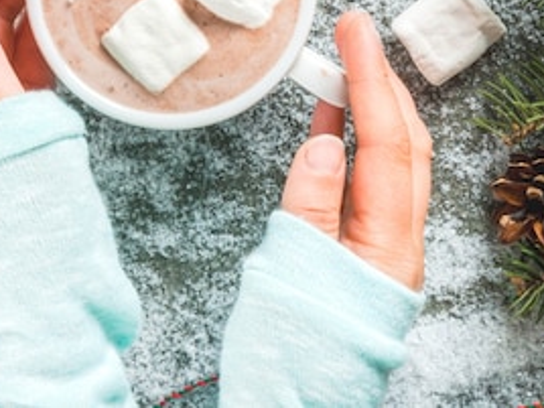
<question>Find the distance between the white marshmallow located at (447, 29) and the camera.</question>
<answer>61.4 centimeters</answer>
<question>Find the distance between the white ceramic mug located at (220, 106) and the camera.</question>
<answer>55.8 centimeters</answer>
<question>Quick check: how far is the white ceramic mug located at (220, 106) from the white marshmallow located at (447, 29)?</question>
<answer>9.9 centimeters</answer>
